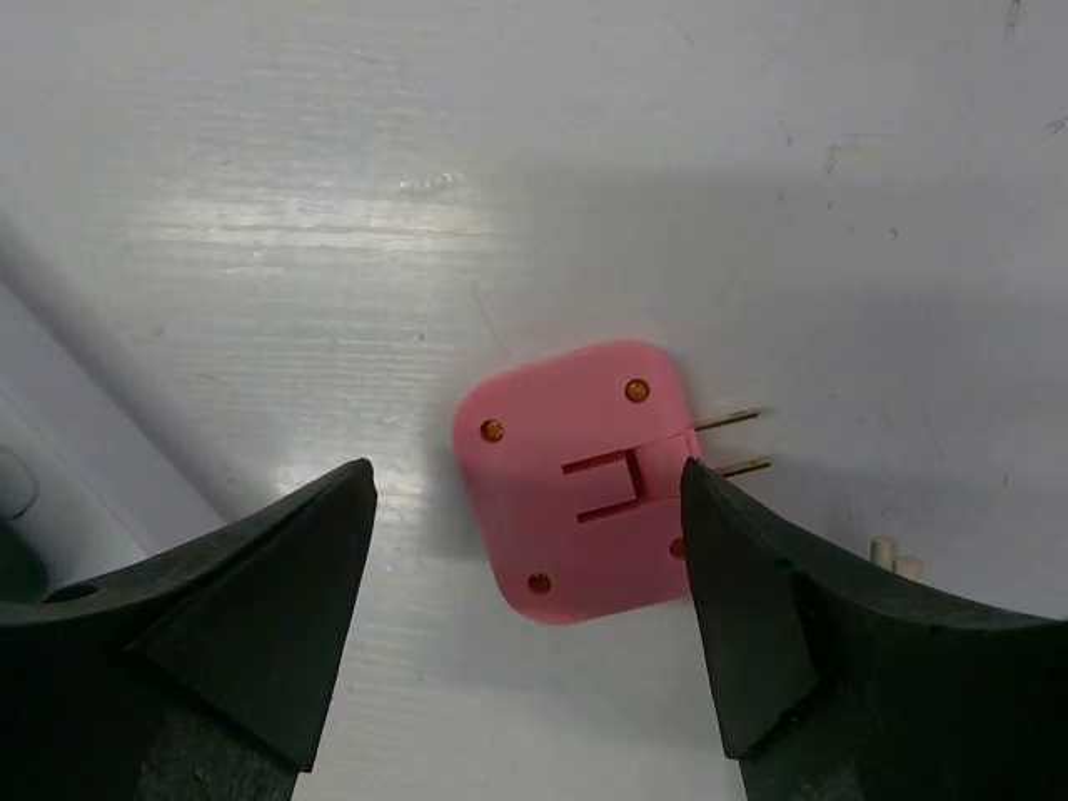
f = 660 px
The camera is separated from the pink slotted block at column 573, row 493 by 15.8 cm.
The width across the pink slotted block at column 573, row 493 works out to 5.5 cm.
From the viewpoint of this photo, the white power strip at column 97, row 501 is 15.4 cm away.
